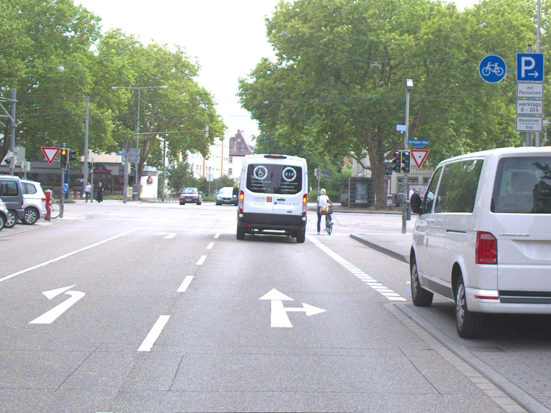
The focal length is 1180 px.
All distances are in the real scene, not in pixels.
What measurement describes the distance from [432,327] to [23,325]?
180 inches

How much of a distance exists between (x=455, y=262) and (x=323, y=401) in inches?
188

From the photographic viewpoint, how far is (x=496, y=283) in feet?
37.2

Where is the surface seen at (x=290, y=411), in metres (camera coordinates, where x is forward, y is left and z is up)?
(8.21, -0.10, -1.41)

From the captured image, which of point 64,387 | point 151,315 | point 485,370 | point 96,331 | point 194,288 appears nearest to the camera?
point 64,387

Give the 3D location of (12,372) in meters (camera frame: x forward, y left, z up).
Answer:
(9.72, 2.17, -1.36)

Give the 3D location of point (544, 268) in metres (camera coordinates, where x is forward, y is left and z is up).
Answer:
(11.30, -2.57, -0.59)

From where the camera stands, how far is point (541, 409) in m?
8.38

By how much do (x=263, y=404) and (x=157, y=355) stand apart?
8.38 feet

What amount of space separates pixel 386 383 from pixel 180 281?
989cm

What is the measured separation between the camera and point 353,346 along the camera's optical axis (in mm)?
11580

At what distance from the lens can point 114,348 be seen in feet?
36.6

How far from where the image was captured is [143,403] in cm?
847

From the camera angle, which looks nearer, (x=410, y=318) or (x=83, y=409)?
(x=83, y=409)

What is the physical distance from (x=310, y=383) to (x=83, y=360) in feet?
7.39

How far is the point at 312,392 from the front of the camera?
8.94m

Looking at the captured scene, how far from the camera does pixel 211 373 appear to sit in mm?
9760

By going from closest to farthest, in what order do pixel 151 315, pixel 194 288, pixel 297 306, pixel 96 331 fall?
pixel 96 331 < pixel 151 315 < pixel 297 306 < pixel 194 288

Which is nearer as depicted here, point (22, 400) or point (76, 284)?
point (22, 400)

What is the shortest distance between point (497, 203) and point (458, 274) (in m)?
1.67

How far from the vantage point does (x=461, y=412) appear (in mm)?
8265

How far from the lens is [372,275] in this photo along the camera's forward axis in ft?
70.9

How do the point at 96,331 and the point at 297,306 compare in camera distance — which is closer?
the point at 96,331
